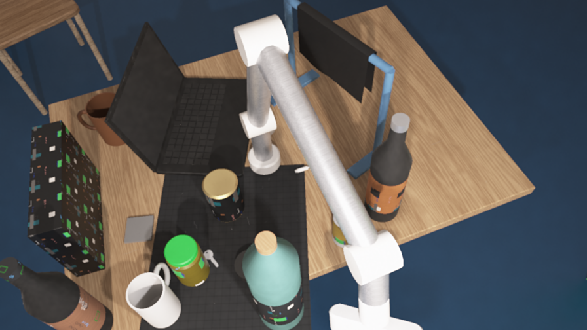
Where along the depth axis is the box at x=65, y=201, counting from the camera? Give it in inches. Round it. The box at x=65, y=201 sits about 33 inches away.
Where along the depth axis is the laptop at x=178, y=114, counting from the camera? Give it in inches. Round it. The laptop at x=178, y=114 sits about 46 inches away.
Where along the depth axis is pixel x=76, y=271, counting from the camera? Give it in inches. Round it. Pixel x=76, y=271 sits about 37 inches away.
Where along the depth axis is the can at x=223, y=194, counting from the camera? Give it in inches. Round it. The can at x=223, y=194 sits about 36 inches away.
